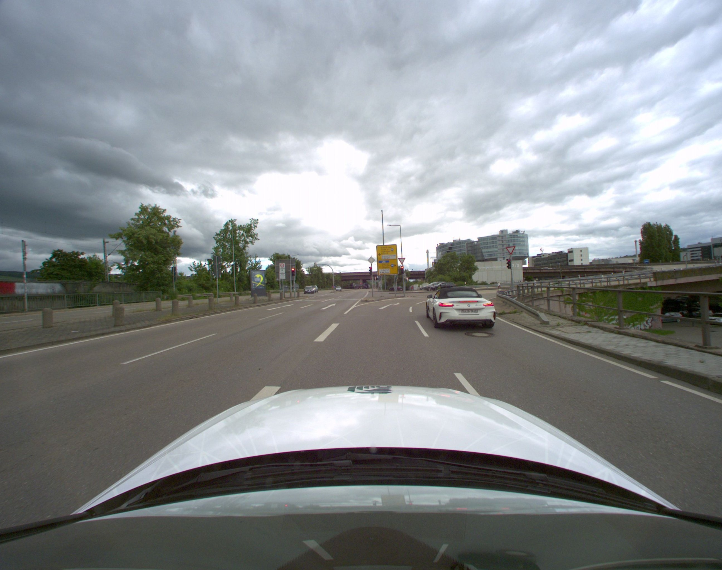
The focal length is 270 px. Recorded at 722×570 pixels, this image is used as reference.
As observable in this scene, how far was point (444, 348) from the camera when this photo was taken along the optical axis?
6.30m

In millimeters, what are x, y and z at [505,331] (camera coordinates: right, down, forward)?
(4147, 1420, 8055)

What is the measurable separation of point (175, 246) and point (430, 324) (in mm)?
32943

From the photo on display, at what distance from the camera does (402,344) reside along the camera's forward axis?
6637 millimetres

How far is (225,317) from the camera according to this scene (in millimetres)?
12403

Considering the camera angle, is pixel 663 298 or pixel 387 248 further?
pixel 663 298

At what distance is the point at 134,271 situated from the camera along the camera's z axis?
93.4 ft

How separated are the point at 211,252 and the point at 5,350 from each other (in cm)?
4371

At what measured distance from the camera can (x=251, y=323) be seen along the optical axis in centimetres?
1047

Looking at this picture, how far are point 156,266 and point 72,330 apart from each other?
75.5 ft

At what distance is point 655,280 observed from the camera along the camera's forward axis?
1286 inches

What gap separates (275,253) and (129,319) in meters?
62.0

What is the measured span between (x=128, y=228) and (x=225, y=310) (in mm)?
22574

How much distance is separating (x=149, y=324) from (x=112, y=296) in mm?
24183

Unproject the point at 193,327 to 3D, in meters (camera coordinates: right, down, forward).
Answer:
(-6.22, 1.57, 9.74)

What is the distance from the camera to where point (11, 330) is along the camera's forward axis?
937cm

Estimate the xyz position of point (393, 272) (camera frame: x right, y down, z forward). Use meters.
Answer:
(2.93, -1.12, 29.36)

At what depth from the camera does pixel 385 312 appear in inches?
533

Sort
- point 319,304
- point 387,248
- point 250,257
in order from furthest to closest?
1. point 250,257
2. point 387,248
3. point 319,304

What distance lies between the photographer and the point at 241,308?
55.3ft

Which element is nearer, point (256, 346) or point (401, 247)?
point (256, 346)

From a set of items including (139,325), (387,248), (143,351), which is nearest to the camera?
(143,351)

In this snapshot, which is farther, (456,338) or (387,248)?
(387,248)
